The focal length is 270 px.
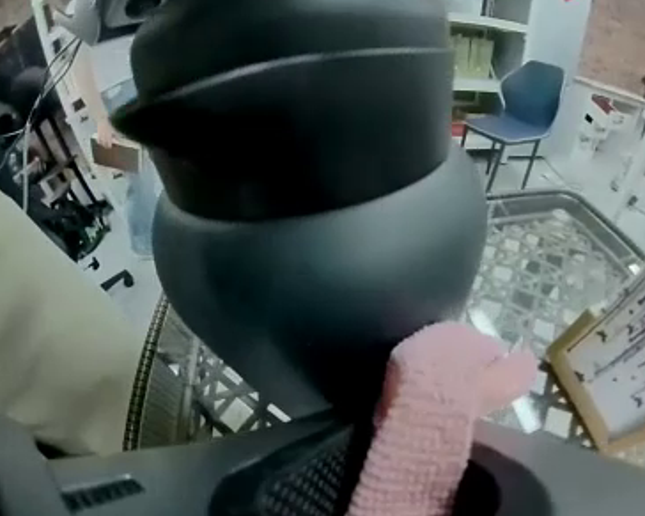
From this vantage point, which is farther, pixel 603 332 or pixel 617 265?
pixel 617 265

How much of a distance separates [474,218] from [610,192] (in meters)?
2.54

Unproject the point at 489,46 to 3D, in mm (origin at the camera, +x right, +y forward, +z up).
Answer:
(1072, 1368, 1529)

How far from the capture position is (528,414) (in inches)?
5.75

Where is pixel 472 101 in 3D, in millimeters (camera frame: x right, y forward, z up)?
(1174, 1829, 1340)

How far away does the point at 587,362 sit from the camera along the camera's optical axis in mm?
128

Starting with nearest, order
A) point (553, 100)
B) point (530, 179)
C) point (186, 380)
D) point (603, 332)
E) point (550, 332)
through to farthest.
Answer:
point (603, 332)
point (550, 332)
point (186, 380)
point (553, 100)
point (530, 179)

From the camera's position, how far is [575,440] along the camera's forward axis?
0.385 feet

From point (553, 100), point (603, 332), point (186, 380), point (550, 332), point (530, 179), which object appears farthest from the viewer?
point (530, 179)

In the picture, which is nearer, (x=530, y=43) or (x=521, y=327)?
(x=521, y=327)

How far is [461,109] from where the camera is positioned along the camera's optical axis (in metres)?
1.88

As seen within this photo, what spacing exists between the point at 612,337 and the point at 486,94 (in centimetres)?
232.2

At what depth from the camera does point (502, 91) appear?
4.259ft

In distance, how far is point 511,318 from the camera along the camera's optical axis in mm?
210

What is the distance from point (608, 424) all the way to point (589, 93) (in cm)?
284.0

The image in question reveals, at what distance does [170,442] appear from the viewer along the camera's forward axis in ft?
0.63

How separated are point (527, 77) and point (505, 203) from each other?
156.4 cm

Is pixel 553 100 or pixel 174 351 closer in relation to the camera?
pixel 174 351

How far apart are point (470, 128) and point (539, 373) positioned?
5.157ft

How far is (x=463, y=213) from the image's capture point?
0.217 ft

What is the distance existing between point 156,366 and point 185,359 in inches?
1.17

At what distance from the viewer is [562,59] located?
3.823 ft

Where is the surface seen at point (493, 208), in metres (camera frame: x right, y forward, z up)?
(0.240, 0.328, 0.076)
